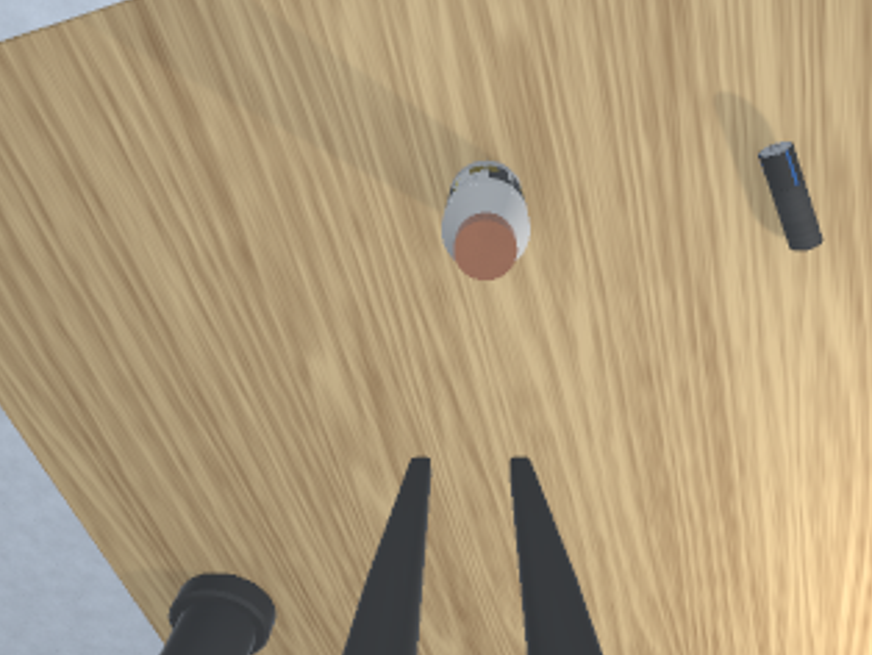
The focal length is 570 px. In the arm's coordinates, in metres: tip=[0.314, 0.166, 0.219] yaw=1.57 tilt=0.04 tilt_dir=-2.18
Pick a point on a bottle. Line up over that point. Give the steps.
Bottle: at (484, 217)
Where the gripper would land: (480, 231)
Offset right in the picture ≈ 0.002 m
Offset up in the picture ≈ 0.005 m
Picture right, in the arm's axes = (cos(yaw), sin(yaw)) = (cos(1.57), sin(1.57)) = (0.001, 1.000)
Picture up, in the arm's axes = (-sin(yaw), cos(yaw)) = (-1.000, 0.001)
Move = offset right × picture right + offset up × picture up = 0.002 × (0.001, 1.000) + 0.005 × (-1.000, 0.001) = (-0.005, 0.002) m
Target = tip + move = (0.314, 0.166) + (-0.005, 0.002) = (0.309, 0.168) m
Distance to move = √((-0.005)² + 0.002²) = 0.005 m
Already lined up (within 0.02 m)? 0.005 < 0.02, so yes
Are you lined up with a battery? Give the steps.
Battery: at (790, 195)
Where the gripper would land: (480, 231)
Offset right in the picture ≈ 0.177 m
Offset up in the picture ≈ -0.004 m
Picture right, in the arm's axes = (cos(yaw), sin(yaw)) = (cos(1.57), sin(1.57)) = (0.001, 1.000)
Picture up, in the arm's axes = (-sin(yaw), cos(yaw)) = (-1.000, 0.001)
Move = offset right × picture right + offset up × picture up = 0.177 × (0.001, 1.000) + (-0.004) × (-1.000, 0.001) = (0.004, 0.177) m
Target = tip + move = (0.314, 0.166) + (0.004, 0.177) = (0.318, 0.343) m
Distance to move = √(0.004² + 0.177²) = 0.177 m
Lined up (within 0.02 m)? 0.177 ≥ 0.02, so no
